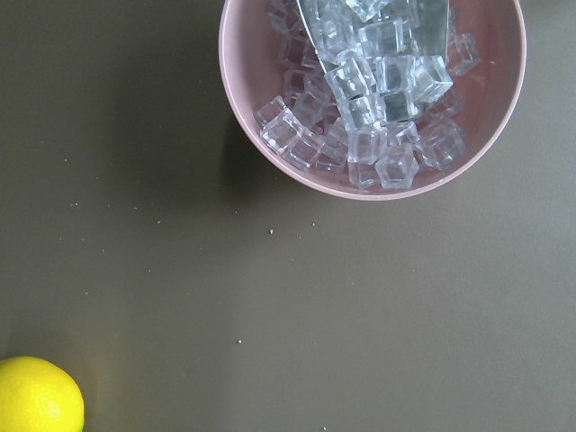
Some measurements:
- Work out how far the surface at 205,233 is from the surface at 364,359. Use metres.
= 0.178
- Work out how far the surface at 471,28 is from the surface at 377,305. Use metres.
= 0.234
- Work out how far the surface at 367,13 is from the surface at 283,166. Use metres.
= 0.116
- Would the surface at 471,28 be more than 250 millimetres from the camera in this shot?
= yep
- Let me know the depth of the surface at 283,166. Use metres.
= 0.274
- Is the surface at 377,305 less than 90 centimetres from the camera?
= yep
